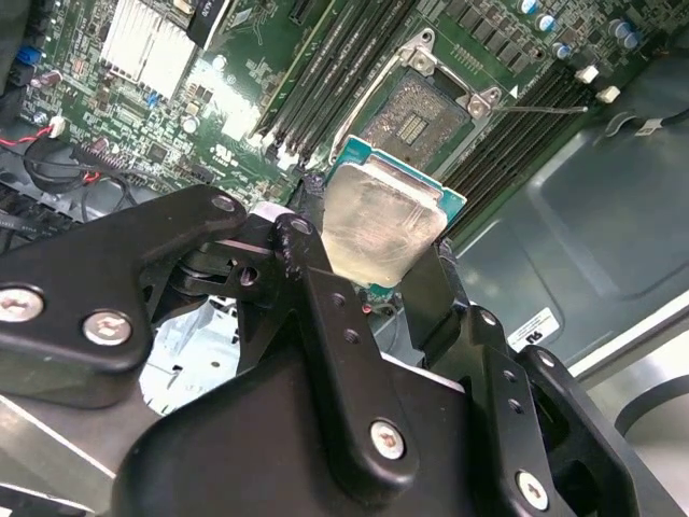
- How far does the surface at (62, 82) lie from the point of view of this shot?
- 265 millimeters.
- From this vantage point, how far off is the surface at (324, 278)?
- 92 millimeters.
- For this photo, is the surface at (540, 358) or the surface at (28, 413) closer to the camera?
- The surface at (28, 413).
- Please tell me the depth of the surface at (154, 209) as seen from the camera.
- 89 millimeters.
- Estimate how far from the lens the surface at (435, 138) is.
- 281 millimeters.
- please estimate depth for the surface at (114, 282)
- 68 millimeters.
